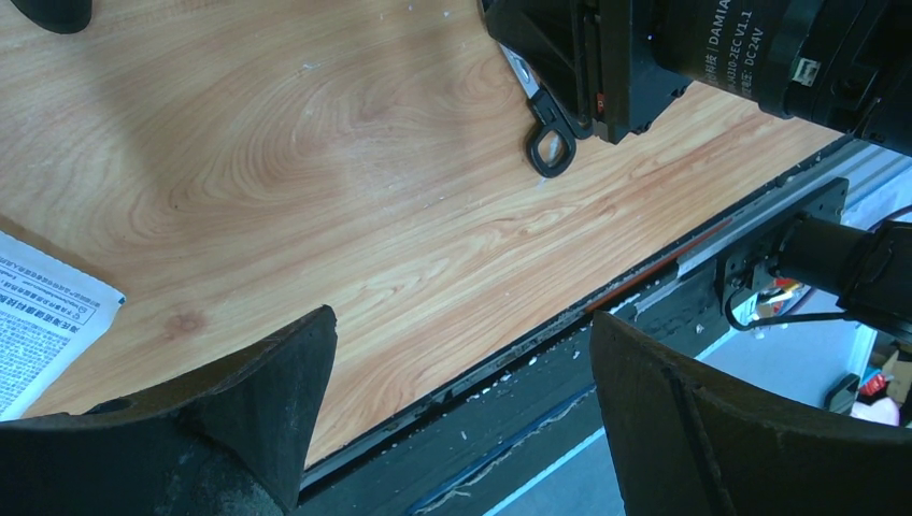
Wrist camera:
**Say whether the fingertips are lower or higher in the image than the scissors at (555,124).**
lower

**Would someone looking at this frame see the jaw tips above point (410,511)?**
yes

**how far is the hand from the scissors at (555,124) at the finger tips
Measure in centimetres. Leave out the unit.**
15.9

